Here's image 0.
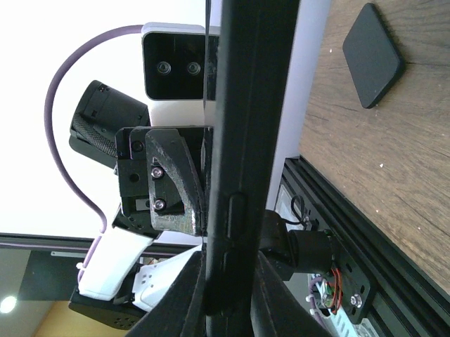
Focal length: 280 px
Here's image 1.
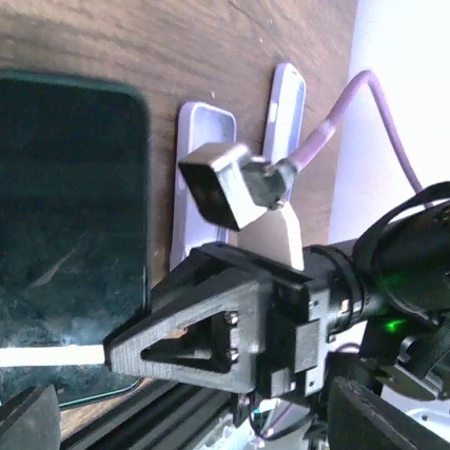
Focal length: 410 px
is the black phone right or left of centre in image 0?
Right
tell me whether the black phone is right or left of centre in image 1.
Left
